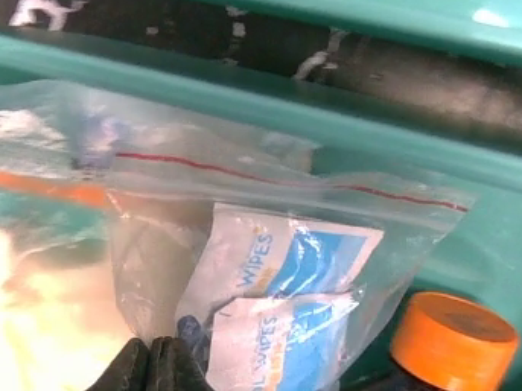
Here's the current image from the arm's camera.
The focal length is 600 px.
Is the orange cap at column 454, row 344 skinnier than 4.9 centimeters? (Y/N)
Y

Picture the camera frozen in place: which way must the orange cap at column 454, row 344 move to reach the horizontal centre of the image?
Left

